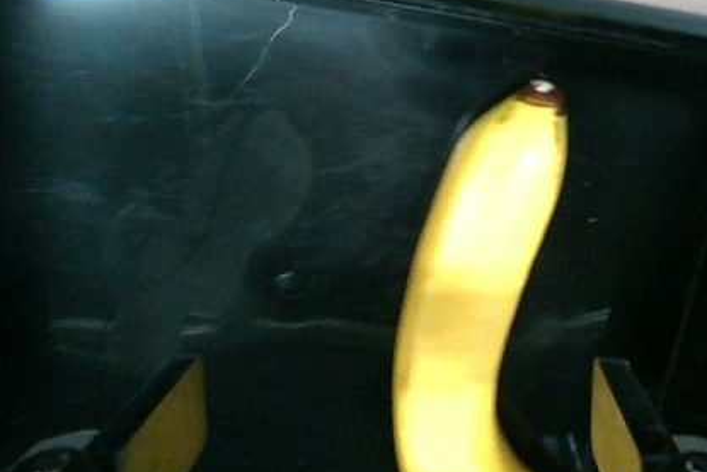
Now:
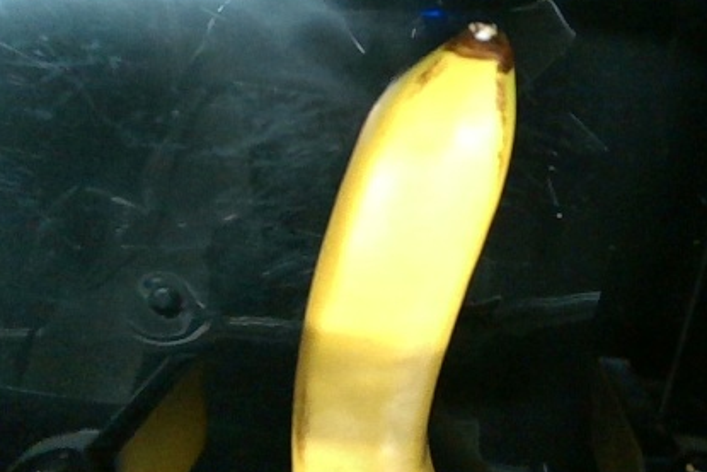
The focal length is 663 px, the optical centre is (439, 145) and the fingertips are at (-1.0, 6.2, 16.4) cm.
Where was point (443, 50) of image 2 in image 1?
[514, 99]
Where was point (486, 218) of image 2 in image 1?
[545, 221]
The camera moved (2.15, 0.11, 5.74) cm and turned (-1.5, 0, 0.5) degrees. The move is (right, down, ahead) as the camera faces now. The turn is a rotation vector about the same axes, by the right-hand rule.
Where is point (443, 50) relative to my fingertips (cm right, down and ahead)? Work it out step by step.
In image 1: (514, 99)
Lens distortion: small
Corrected for the turn = (514, 99) rotated by (1.5, 0, -0.5) degrees = (514, 81)
Disparity in x = 514 - 443 = 71 px
Pixels from centre = 514 - 439 = 75 px
Depth = (focal length * move right - pixels from centre * move ahead) / disparity = (663 * 2.15 - 75 * 5.74) / 71 = (1425.45 - 430.5) / 71 = 994.95 / 71 = 14.0 cm
Right of the camera = (x - centre x) * depth / focal length = (443 - 439) * 14.0 / 663 = 0.1 cm
Down from the camera = (y - centre y) * depth / focal length = (50 - 145) * 14.0 / 663 = -2.0 cm
Offset = (right, down, depth) - fingertips = (0.1, -2.0, 14.0) - (-1.0, 6.2, 16.4) = (1.1, -8.2, -2.4) cm
Would closing now pinch that exact spot? no
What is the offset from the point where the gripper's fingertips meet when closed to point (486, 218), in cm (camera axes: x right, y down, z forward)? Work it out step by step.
In image 1: (545, 221)
Lens distortion: small
Corrected for the turn = (545, 221) rotated by (1.5, 0, -0.5) degrees = (545, 203)
Disparity in x = 545 - 486 = 59 px
Pixels from centre = 545 - 439 = 106 px
Depth = (focal length * move right - pixels from centre * move ahead) / disparity = (663 * 2.15 - 106 * 5.74) / 59 = (1425.45 - 608.44) / 59 = 817.01 / 59 = 13.8 cm
Right of the camera = (x - centre x) * depth / focal length = (486 - 439) * 13.8 / 663 = 1.0 cm
Down from the camera = (y - centre y) * depth / focal length = (218 - 145) * 13.8 / 663 = 1.5 cm
Offset = (right, down, depth) - fingertips = (1.0, 1.5, 13.8) - (-1.0, 6.2, 16.4) = (2.0, -4.7, -2.6) cm
Would closing now pinch that exact spot? no
